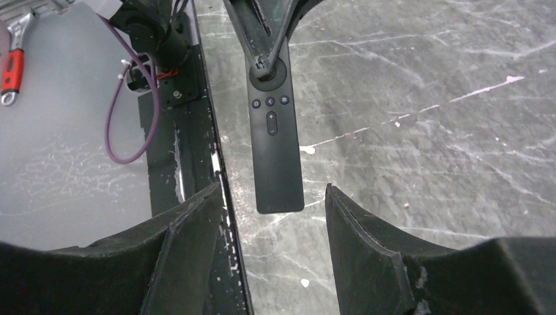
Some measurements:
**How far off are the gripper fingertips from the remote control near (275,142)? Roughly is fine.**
9 cm

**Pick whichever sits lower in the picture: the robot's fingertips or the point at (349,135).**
the robot's fingertips

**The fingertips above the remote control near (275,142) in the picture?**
no

